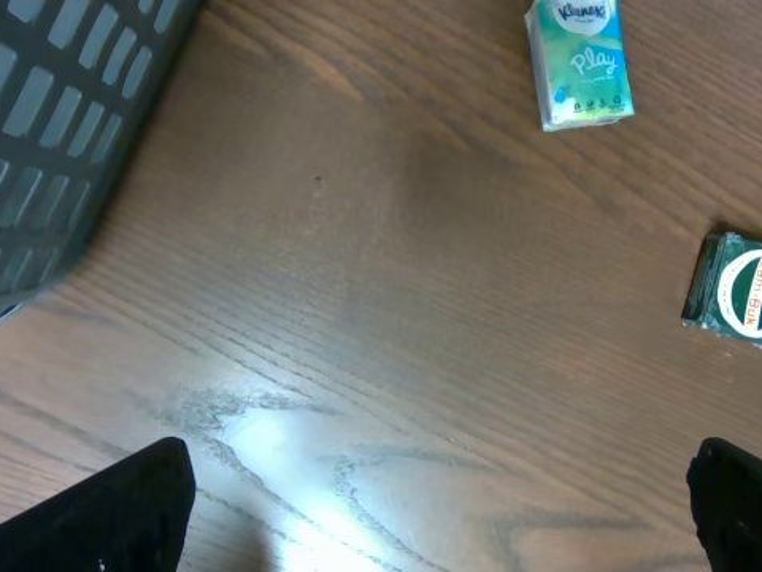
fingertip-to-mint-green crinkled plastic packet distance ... 283 mm
